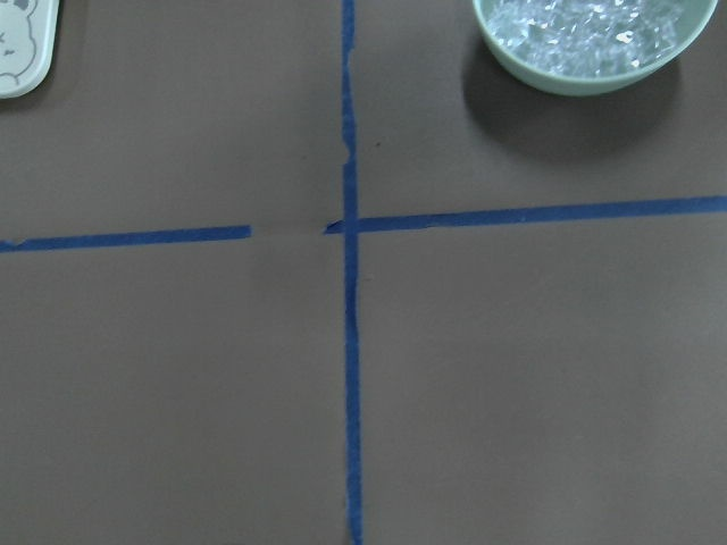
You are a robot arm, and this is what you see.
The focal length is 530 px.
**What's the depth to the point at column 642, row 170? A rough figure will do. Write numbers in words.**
Thirteen inches

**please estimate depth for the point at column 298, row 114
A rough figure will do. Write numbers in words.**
Fifteen inches

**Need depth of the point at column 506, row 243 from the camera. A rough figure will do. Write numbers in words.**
Thirteen inches

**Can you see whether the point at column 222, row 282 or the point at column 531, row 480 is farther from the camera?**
The point at column 222, row 282

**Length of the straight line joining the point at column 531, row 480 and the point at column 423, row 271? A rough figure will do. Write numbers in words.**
Six inches

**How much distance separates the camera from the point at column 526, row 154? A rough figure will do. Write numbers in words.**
Fourteen inches

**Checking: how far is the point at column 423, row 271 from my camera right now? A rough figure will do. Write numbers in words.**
Fourteen inches

